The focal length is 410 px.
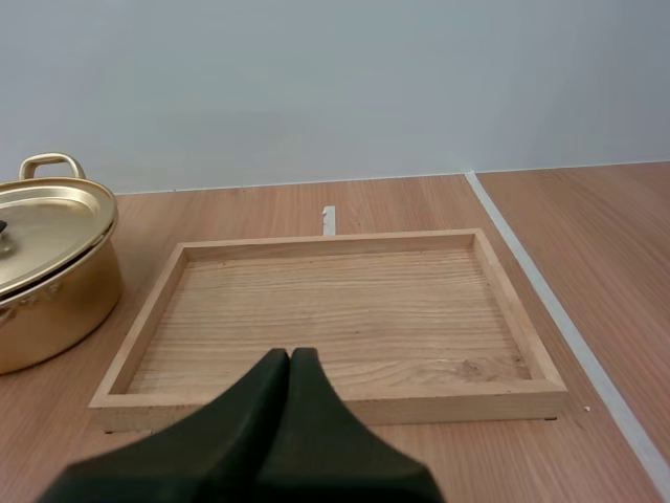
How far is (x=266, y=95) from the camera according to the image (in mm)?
416

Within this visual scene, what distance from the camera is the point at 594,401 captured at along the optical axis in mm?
232

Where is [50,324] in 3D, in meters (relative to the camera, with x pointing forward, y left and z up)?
(0.266, 0.190, -0.045)

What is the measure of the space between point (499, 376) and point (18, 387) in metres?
0.309

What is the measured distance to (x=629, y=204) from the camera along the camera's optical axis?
399 mm

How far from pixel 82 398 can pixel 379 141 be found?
35.9 centimetres

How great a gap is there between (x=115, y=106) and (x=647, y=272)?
0.516 m

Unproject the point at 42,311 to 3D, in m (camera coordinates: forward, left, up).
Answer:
(0.257, 0.189, -0.036)

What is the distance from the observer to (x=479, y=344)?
0.261 metres

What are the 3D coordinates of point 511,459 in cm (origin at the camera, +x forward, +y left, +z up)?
(20.9, -9.0, -10.6)

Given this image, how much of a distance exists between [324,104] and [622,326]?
0.329 meters

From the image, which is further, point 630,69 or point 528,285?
point 630,69

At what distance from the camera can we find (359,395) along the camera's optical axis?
0.216m

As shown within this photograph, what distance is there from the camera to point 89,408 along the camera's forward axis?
0.223 meters

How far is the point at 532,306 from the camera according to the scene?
296mm

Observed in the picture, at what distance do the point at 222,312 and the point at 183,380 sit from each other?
60 millimetres

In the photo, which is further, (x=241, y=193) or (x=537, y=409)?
(x=241, y=193)

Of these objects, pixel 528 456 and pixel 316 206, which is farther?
pixel 316 206

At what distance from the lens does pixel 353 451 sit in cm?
6.0

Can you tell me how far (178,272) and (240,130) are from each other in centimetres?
18.6

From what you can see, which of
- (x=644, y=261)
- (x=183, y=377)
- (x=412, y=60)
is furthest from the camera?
(x=412, y=60)

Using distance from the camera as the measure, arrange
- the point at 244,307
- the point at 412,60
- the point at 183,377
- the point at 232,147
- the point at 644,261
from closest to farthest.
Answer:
the point at 183,377 < the point at 244,307 < the point at 644,261 < the point at 412,60 < the point at 232,147

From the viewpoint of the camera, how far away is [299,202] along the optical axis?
444mm
